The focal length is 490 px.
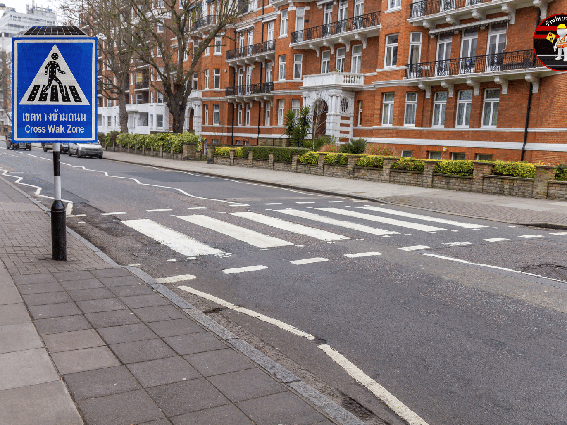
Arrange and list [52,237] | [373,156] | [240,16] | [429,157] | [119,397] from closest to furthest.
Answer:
[119,397], [52,237], [373,156], [429,157], [240,16]

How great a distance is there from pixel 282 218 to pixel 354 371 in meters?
7.80

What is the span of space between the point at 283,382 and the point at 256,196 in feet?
42.1

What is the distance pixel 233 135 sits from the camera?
49.1 m

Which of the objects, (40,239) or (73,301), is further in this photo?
(40,239)

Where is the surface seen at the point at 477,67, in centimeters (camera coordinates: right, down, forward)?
(1042, -779, 2642)

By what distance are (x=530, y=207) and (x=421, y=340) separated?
39.3 ft

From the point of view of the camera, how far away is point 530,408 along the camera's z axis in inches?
145

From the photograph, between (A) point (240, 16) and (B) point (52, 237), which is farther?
(A) point (240, 16)

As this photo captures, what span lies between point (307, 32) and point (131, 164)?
660 inches

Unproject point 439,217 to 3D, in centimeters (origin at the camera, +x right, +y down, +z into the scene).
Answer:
(415, 14, 1308)

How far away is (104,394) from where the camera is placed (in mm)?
3398

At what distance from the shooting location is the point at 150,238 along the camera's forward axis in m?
9.46

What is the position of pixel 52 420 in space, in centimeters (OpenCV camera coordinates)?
(-142, 128, 303)

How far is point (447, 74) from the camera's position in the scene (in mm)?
27930

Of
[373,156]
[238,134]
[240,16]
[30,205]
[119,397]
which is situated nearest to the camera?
[119,397]

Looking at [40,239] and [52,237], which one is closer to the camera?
[52,237]

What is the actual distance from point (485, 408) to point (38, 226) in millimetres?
8636

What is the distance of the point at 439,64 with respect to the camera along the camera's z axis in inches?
1118

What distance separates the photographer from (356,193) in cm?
1804

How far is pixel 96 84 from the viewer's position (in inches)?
267

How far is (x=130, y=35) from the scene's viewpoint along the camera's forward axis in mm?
37276

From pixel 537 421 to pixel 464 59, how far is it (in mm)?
26742
